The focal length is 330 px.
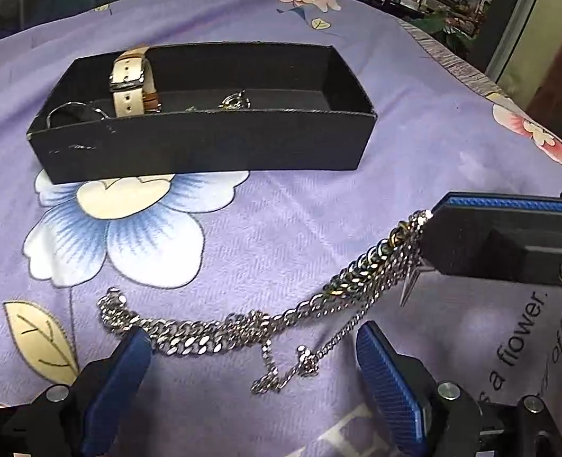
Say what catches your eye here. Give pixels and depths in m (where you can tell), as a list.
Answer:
- black box (202, 144): 0.167 m
- silver chain (234, 326)

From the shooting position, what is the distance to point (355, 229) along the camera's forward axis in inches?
6.69

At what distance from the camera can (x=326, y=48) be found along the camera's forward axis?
21.6 cm

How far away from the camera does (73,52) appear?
23.8 cm

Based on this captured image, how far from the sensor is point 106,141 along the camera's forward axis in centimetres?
15.1

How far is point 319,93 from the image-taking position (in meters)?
0.246

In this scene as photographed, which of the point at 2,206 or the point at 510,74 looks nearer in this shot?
the point at 2,206

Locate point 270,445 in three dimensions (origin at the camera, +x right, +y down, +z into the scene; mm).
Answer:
(-2, 81, 102)

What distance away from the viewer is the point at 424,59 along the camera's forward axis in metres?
0.420

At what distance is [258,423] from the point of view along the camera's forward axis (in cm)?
10.6

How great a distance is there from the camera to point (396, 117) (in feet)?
0.795

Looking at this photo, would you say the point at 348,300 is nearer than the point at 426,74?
Yes

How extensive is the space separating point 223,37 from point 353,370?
1.083 feet

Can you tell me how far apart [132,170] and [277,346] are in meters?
0.126

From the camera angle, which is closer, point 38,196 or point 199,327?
point 199,327

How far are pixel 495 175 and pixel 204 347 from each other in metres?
0.244

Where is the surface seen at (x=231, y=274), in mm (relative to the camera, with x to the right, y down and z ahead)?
(-22, 21, 145)

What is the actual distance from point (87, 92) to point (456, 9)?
4.798 meters
